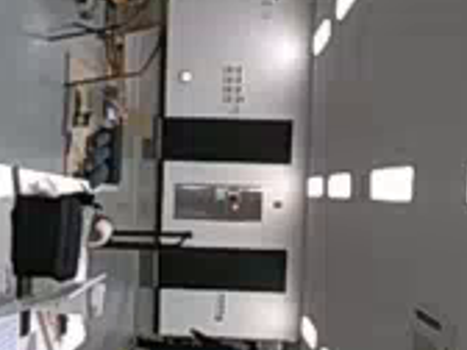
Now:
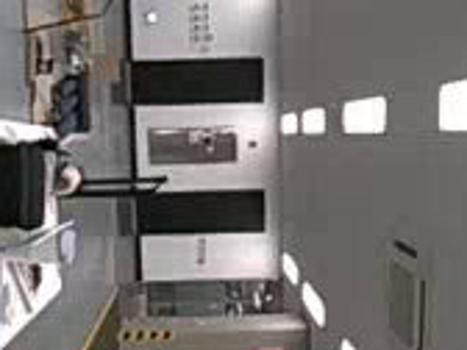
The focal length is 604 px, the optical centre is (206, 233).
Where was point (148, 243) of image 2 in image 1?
[168, 296]
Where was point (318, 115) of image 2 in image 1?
[345, 180]
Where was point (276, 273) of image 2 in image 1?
[294, 335]
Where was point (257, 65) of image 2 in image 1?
[286, 127]
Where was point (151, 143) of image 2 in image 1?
[177, 198]
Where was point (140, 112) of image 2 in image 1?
[168, 167]
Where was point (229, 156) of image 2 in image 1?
[253, 215]
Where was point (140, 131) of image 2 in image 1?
[167, 186]
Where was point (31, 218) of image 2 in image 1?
[65, 269]
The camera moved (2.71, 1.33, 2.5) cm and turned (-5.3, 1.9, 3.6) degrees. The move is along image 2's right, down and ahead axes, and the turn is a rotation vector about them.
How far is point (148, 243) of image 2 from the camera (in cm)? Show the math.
Same point in image 1: (168, 296)
Lens distortion: small
Without the rotation = (168, 296) rotated by (5.3, -1.9, -3.6) degrees = (150, 243)
Shift in x = 150 - 148 = 2 px, too small to triangulate
Depth by eye ≈ 1044.0 cm
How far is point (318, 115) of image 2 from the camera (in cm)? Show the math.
Same point in image 1: (345, 180)
Lens distortion: small
Without the rotation = (345, 180) rotated by (5.3, -1.9, -3.6) degrees = (320, 116)
Shift in x = 320 - 318 = 2 px, too small to triangulate
Depth by eye ≈ 735.7 cm
